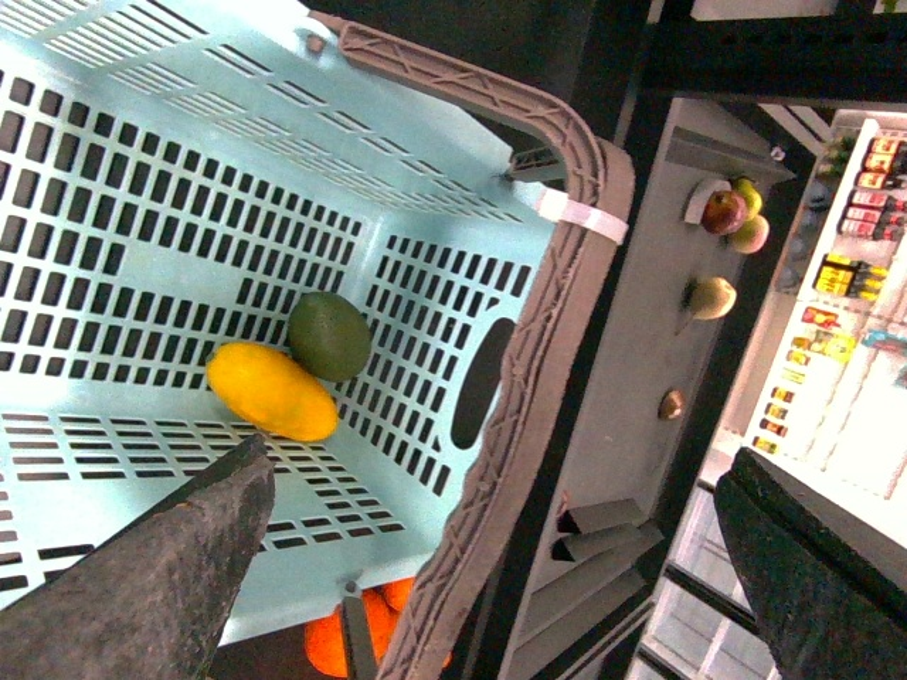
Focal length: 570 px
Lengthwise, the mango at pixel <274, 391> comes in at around 0.112 m.
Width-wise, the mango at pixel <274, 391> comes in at 0.056 m.
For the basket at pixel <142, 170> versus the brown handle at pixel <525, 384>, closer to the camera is the brown handle.
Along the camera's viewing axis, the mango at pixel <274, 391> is 0.421 m out.
